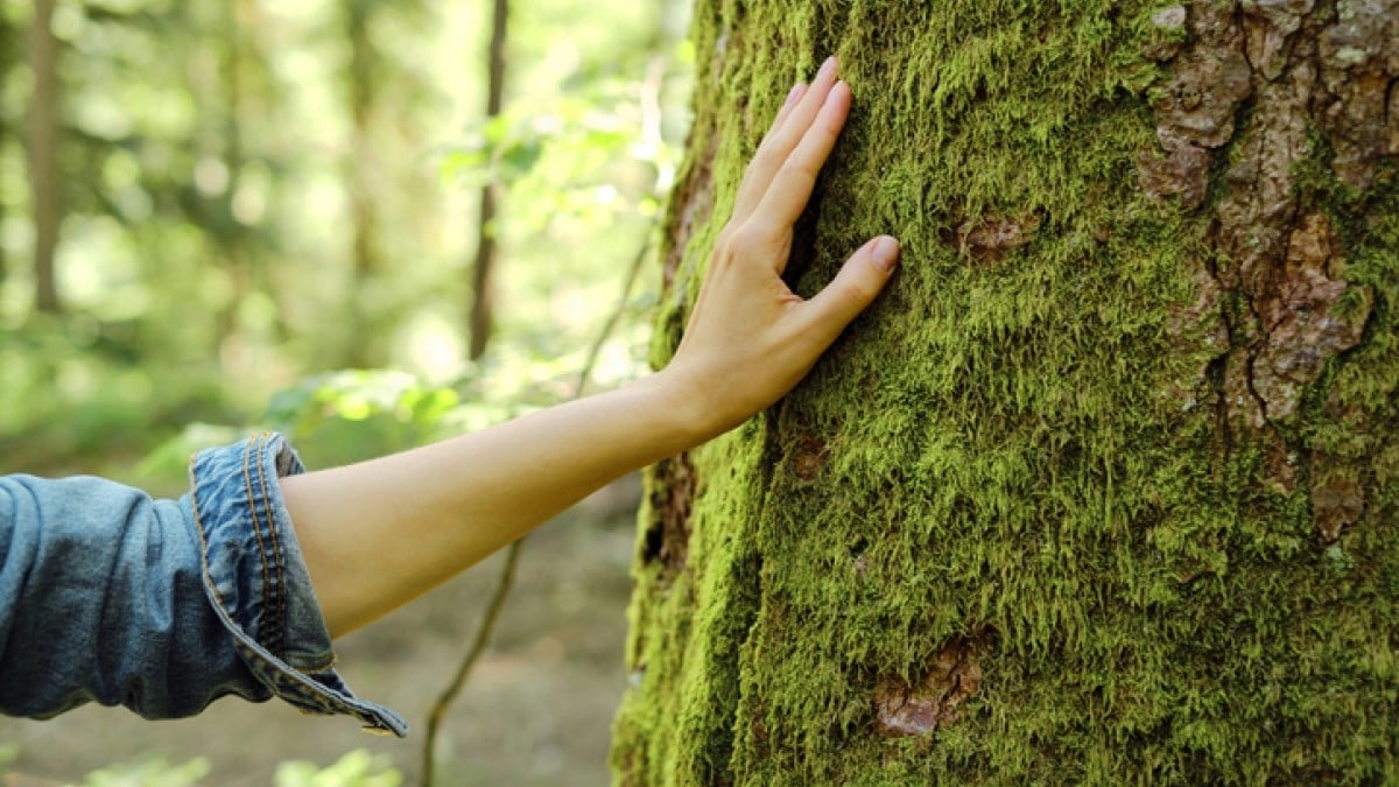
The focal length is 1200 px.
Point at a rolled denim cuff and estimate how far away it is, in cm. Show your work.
Location: (268, 578)
Edge pixels: (216, 450), (324, 712)
Size in pixels = √((324 − 216)² + (712 − 450)²) = 283 px
Actual size ≈ 13.0 cm
Depth = focal length × actual size ÷ size in pixels = 1200 × 13.0 ÷ 283 = 55.1 cm
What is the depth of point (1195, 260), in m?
0.485
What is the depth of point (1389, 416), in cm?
46.8
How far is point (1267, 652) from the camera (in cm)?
47.8
